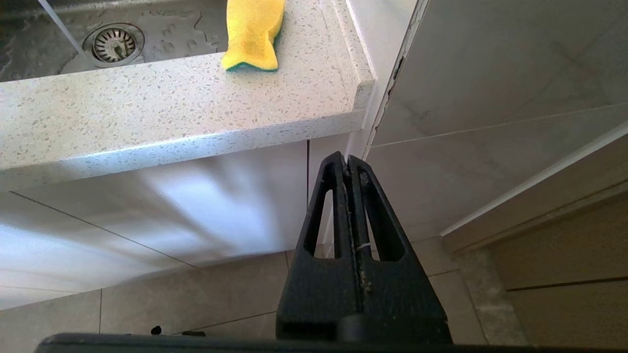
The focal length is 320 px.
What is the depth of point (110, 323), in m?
1.082
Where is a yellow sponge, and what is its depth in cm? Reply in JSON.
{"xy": [253, 15], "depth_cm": 31.4}
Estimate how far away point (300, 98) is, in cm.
30.3
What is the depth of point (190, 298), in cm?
111.6
